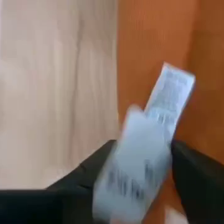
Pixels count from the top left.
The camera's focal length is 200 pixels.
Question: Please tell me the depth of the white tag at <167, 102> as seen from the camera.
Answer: 3.9 inches

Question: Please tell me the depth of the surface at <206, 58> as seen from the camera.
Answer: 4.5 inches

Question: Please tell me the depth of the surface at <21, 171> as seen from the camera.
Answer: 6.2 inches

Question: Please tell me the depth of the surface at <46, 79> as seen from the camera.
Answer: 6.0 inches

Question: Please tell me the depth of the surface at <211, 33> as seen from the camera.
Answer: 4.5 inches

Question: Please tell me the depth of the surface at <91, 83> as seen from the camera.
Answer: 5.6 inches

